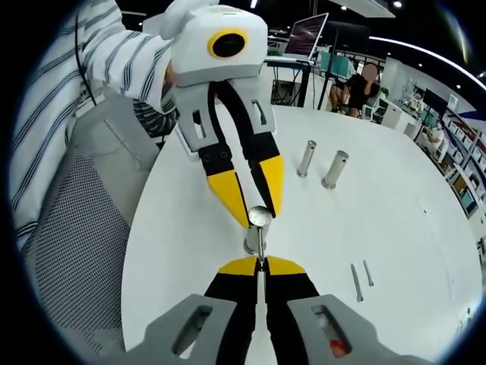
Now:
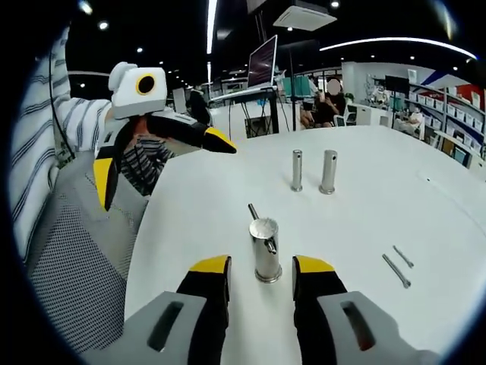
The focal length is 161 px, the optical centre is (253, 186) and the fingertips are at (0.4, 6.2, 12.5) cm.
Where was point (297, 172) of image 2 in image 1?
[306, 161]
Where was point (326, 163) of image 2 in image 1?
[335, 162]
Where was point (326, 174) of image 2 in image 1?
[332, 171]
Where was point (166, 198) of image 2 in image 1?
[178, 152]
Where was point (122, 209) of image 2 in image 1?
[129, 148]
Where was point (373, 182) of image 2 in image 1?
[374, 194]
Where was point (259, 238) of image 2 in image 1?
[254, 224]
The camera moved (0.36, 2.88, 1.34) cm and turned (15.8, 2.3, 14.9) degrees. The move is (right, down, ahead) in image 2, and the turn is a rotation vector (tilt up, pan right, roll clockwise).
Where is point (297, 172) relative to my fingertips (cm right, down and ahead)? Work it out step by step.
Same point in image 1: (306, 161)
Lens distortion: too large to triangulate
Depth by eye ~ 23.0 cm
Right of the camera ~ 6.4 cm
Down from the camera ~ -1.9 cm
From the fingertips = (right, down, depth) - fingertips = (6.4, -1.9, 23.0) - (0.4, 6.2, 12.5) = (6.0, -8.1, 10.5) cm
If I closed now, would that point be between the fingertips? no
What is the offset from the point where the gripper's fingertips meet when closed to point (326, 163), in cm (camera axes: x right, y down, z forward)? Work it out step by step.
Same point in image 1: (335, 162)
Lens distortion: too large to triangulate
Depth by eye ~ 21.0 cm
Right of the camera ~ 10.4 cm
Down from the camera ~ -3.2 cm
From the fingertips = (right, down, depth) - fingertips = (10.4, -3.2, 21.0) - (0.4, 6.2, 12.5) = (10.0, -9.4, 8.5) cm
If I closed now, would that point be between the fingertips? no
